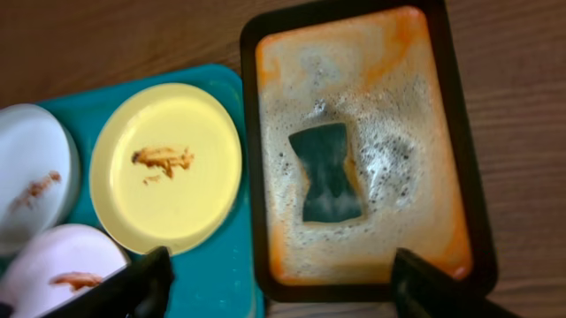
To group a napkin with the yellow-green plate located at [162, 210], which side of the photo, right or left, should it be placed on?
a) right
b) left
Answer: b
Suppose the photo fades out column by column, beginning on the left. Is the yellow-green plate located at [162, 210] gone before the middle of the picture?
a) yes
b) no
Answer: a
